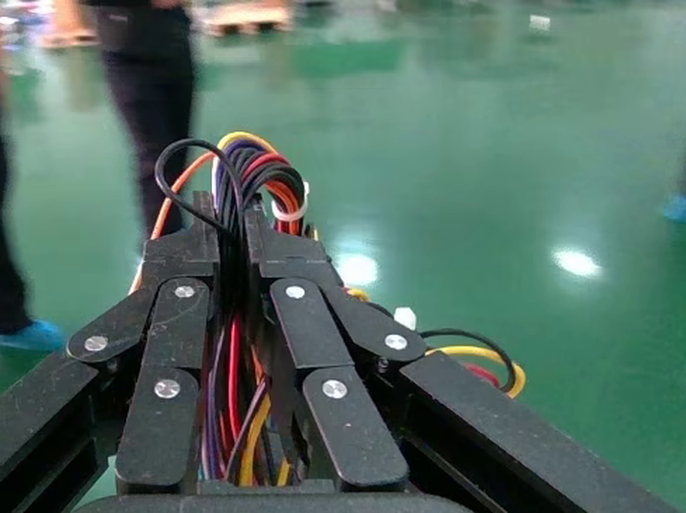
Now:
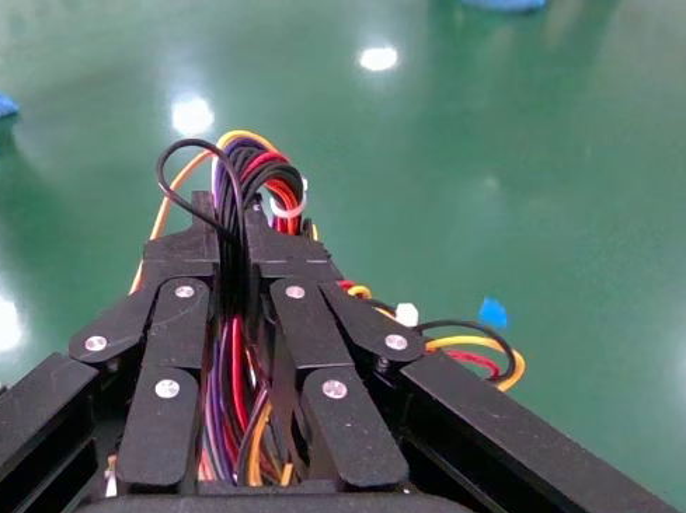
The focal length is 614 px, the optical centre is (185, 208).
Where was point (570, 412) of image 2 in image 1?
out of view
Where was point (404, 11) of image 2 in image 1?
[634, 234]
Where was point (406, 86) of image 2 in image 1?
[629, 322]
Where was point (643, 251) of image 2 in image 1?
out of view
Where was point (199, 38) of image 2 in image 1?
[399, 212]
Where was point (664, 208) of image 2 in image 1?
out of view
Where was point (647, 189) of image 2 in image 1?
out of view
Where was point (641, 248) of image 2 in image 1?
out of view
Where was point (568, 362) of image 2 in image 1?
out of view
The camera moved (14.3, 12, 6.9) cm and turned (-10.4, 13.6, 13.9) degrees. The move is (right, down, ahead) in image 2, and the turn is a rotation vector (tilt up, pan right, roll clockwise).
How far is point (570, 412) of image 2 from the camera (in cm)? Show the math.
In image 1: out of view, so can't triangulate
Estimated depth ≈ 116.4 cm
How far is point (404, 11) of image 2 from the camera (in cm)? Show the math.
In image 1: (634, 234)
Lens distortion: small
With the camera's turn undone = (634, 234) rotated by (10.4, -13.6, -13.9) degrees = (430, 45)
Disparity in y = 45 - 11 = 34 px
Pixels from centre = 45 - 208 = -163 px
Depth = (focal length · move down - pixels from centre · move ahead) / disparity = (614 · 12 - (-163) · 6.9) / 34 = (7368 - (-1124.7)) / 34 = 8492.7 / 34 = 249.8 cm
